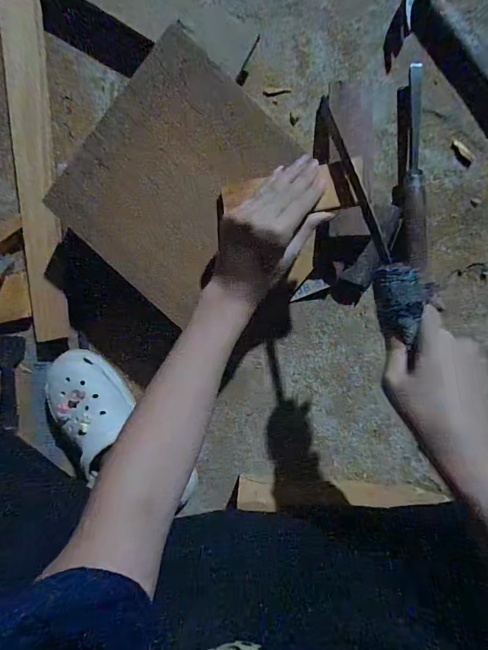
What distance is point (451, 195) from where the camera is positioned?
46.0 cm

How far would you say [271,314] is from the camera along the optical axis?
488mm

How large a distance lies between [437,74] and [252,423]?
489 mm

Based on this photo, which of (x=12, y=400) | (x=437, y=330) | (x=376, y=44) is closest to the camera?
(x=437, y=330)

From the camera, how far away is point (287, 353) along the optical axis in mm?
500

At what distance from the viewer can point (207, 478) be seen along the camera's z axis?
20.24 inches

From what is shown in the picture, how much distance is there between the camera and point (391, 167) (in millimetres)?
463

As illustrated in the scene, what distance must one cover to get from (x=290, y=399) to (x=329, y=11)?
1.579 ft

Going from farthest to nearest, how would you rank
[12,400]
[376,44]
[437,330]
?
[12,400], [376,44], [437,330]

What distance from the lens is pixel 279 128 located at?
0.464m

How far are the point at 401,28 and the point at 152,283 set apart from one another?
1.372ft

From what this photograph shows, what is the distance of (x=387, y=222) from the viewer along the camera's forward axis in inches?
18.11

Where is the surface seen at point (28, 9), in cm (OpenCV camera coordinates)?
(-25.4, -37.2, 43.8)

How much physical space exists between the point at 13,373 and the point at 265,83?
1.682ft

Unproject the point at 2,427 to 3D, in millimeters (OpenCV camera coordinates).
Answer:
(-340, 144, 522)

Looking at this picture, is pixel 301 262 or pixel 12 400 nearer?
pixel 301 262

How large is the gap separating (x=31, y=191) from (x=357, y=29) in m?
0.434

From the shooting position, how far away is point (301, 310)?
49.0cm

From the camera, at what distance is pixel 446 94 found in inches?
17.31

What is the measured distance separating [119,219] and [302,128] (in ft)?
0.838

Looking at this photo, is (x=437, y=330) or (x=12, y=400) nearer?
(x=437, y=330)

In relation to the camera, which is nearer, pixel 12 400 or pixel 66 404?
pixel 66 404

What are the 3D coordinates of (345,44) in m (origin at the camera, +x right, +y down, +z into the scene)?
(0.122, -0.335, 0.444)
